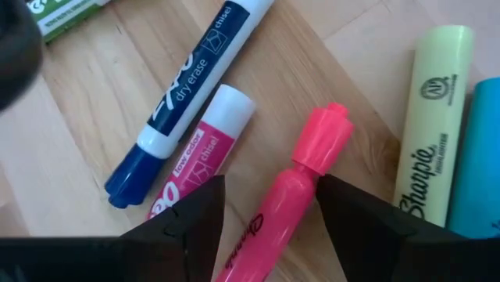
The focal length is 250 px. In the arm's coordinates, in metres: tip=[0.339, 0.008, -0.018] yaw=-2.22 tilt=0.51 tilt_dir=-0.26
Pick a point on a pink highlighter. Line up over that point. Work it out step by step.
Pink highlighter: pixel (300, 195)
Going straight down, the gripper lands at: (275, 187)
Error right in the picture ≈ 0.010 m
Error up in the picture ≈ -0.002 m
Picture right, in the arm's axes = (cos(yaw), sin(yaw)) = (cos(-2.22), sin(-2.22)) = (-0.605, -0.797)
Picture up, in the arm's axes = (-sin(yaw), cos(yaw)) = (0.797, -0.605)
Move = error right × picture right + error up × picture up = 0.010 × (-0.605, -0.797) + (-0.002) × (0.797, -0.605) = (-0.008, -0.007) m
Target = tip + move = (0.339, 0.008) + (-0.008, -0.007) = (0.331, 0.001) m
Length of the move = √((-0.008)² + (-0.007)²) = 0.011 m
Lined up before moving (within 0.02 m)? 0.011 < 0.02, so yes
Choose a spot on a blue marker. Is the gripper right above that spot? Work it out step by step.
Blue marker: pixel (187, 102)
Going straight down, the gripper lands at: (275, 187)
Error right in the picture ≈ -0.035 m
Error up in the picture ≈ 0.036 m
Picture right, in the arm's axes = (cos(yaw), sin(yaw)) = (cos(-2.22), sin(-2.22)) = (-0.605, -0.797)
Picture up, in the arm's axes = (-sin(yaw), cos(yaw)) = (0.797, -0.605)
Move = error right × picture right + error up × picture up = -0.035 × (-0.605, -0.797) + 0.036 × (0.797, -0.605) = (0.050, 0.006) m
Target = tip + move = (0.339, 0.008) + (0.050, 0.006) = (0.389, 0.014) m
Length of the move = √(0.050² + 0.006²) = 0.050 m
Lined up (within 0.02 m)? 0.050 ≥ 0.02, so no
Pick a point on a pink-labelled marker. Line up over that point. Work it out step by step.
Pink-labelled marker: pixel (200, 169)
Going straight down, the gripper lands at: (275, 187)
Error right in the picture ≈ -0.028 m
Error up in the picture ≈ 0.007 m
Picture right, in the arm's axes = (cos(yaw), sin(yaw)) = (cos(-2.22), sin(-2.22)) = (-0.605, -0.797)
Picture up, in the arm's axes = (-sin(yaw), cos(yaw)) = (0.797, -0.605)
Move = error right × picture right + error up × picture up = -0.028 × (-0.605, -0.797) + 0.007 × (0.797, -0.605) = (0.023, 0.018) m
Target = tip + move = (0.339, 0.008) + (0.023, 0.018) = (0.362, 0.026) m
Length of the move = √(0.023² + 0.018²) = 0.029 m
Lined up before moving (within 0.02 m)? 0.029 ≥ 0.02, so no
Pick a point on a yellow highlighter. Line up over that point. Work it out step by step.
Yellow highlighter: pixel (433, 134)
Going straight down, the gripper lands at: (275, 187)
Error right in the picture ≈ 0.058 m
Error up in the picture ≈ 0.021 m
Picture right, in the arm's axes = (cos(yaw), sin(yaw)) = (cos(-2.22), sin(-2.22)) = (-0.605, -0.797)
Picture up, in the arm's axes = (-sin(yaw), cos(yaw)) = (0.797, -0.605)
Move = error right × picture right + error up × picture up = 0.058 × (-0.605, -0.797) + 0.021 × (0.797, -0.605) = (-0.018, -0.059) m
Target = tip + move = (0.339, 0.008) + (-0.018, -0.059) = (0.321, -0.051) m
Length of the move = √((-0.018)² + (-0.059)²) = 0.062 m
Lined up before moving (within 0.02 m)? 0.062 ≥ 0.02, so no
